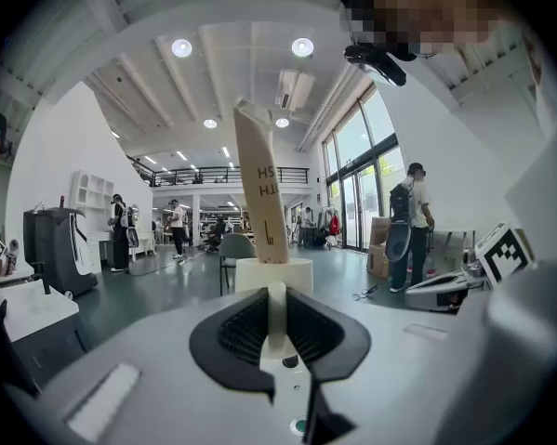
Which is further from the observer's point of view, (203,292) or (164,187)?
(164,187)

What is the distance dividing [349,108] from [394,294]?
16.962 ft

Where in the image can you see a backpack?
[401, 202]

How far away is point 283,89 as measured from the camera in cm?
341.1

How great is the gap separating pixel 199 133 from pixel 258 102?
333.6cm

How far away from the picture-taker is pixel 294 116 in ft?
15.906

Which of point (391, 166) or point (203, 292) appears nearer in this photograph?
point (203, 292)

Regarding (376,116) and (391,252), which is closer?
(391,252)

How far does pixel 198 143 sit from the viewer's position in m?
5.850

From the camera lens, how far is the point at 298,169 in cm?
676.3

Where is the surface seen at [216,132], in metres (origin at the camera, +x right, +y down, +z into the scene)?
(-3.095, -4.511, 5.905)

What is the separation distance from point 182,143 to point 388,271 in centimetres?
893.6

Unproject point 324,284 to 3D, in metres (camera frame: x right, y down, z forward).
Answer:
(0.650, 0.890, 1.863)

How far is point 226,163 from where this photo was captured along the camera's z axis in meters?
7.696

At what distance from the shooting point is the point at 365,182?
350.9 centimetres

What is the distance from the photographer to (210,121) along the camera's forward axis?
14.067ft

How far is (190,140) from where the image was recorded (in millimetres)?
5711

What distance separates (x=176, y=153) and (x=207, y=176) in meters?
3.061
